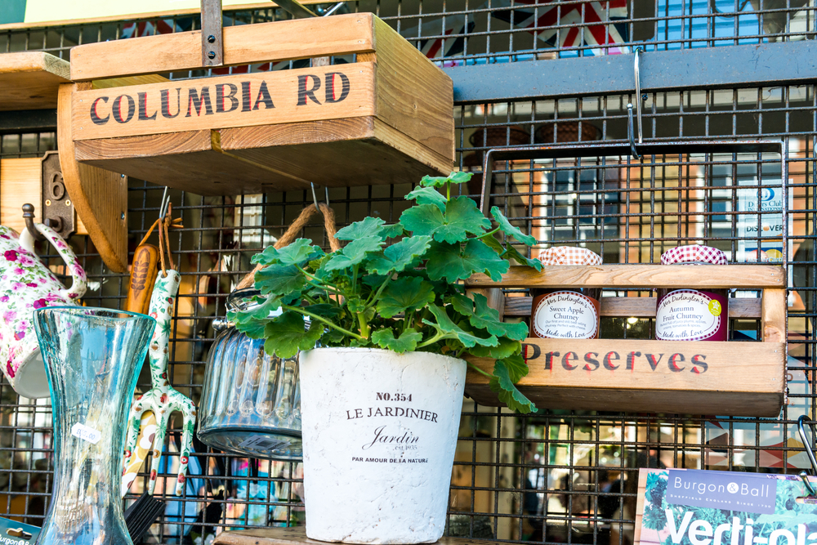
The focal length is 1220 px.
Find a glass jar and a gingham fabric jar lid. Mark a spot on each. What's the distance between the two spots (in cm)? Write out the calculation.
Glass jar: at (250, 395), depth ≈ 131.9 cm
Gingham fabric jar lid: at (694, 255), depth ≈ 123.6 cm
Gap across the image ≈ 48.2 cm
Depth gap = 131.9 - 123.6 = 8.3 cm
Straight-line distance = √(gap across the image² + depth gap²) = √(48.2² + 8.3²) = 48.9 cm
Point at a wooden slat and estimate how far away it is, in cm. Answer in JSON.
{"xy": [639, 277], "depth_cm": 120.4}
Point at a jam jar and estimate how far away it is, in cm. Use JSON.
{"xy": [692, 301], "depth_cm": 120.7}
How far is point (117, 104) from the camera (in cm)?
131.8
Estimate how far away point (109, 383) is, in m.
1.177
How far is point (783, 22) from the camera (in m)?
1.483
